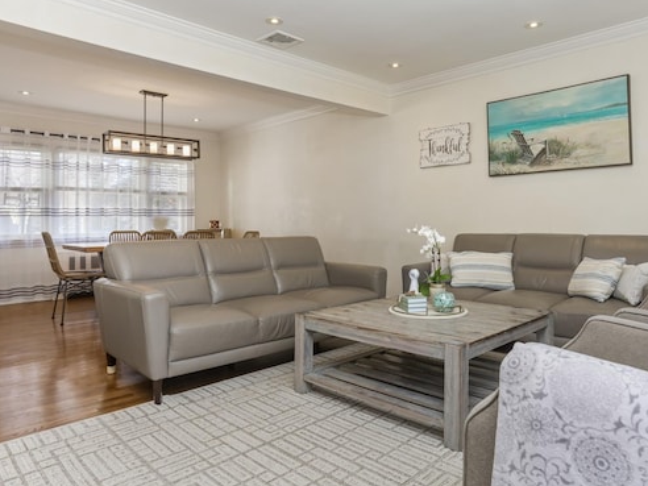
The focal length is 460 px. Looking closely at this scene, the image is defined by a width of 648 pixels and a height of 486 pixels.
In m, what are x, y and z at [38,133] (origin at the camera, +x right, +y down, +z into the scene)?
(-3.74, -1.45, 6.27)

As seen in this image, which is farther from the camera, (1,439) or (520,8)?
(520,8)

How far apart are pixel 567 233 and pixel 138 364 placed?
3.44 metres

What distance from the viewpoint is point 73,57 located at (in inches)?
170

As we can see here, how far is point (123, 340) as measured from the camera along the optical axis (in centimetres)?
294

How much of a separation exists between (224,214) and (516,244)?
539 centimetres

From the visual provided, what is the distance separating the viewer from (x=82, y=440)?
2.28 meters

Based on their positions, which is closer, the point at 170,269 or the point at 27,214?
the point at 170,269

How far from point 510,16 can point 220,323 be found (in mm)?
3029

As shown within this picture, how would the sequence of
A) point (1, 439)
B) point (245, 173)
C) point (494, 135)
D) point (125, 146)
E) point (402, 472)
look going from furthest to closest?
point (245, 173)
point (125, 146)
point (494, 135)
point (1, 439)
point (402, 472)

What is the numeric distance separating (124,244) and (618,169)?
3.84 m

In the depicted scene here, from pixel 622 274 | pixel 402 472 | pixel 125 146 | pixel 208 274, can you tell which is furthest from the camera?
pixel 125 146

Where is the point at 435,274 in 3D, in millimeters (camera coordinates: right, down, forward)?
(704, 199, 2829)

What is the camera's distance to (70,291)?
6.56 m

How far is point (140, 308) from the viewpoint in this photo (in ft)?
8.77

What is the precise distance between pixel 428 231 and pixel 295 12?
1.89 metres

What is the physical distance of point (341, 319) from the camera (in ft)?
8.50

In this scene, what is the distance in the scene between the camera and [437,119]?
4.73m

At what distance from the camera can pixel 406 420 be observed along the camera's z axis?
2368mm

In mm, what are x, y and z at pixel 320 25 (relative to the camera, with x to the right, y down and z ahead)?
(-21, -1699, 3540)

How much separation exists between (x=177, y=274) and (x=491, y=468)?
284 centimetres

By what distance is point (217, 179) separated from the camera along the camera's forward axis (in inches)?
318
